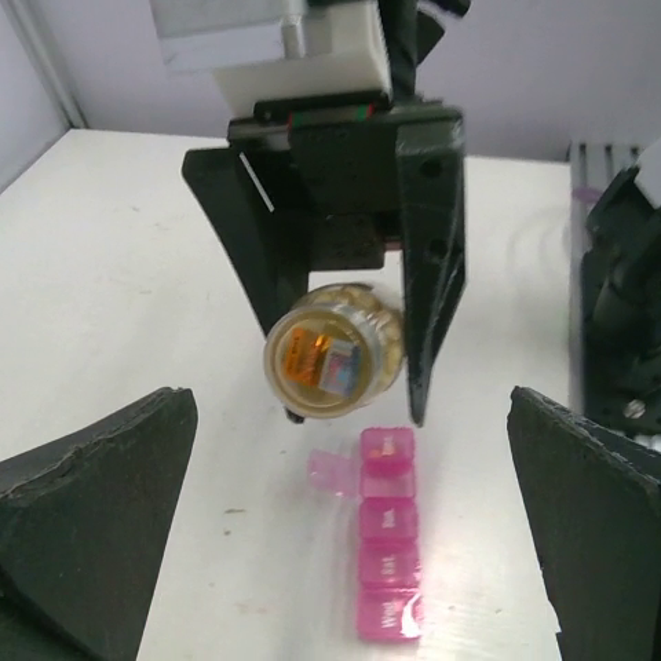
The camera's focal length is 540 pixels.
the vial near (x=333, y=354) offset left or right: left by 0.5 cm
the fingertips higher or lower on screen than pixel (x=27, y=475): higher
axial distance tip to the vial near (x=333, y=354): 3.0 cm
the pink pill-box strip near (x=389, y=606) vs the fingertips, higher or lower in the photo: lower
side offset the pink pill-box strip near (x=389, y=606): right by 2.5 cm
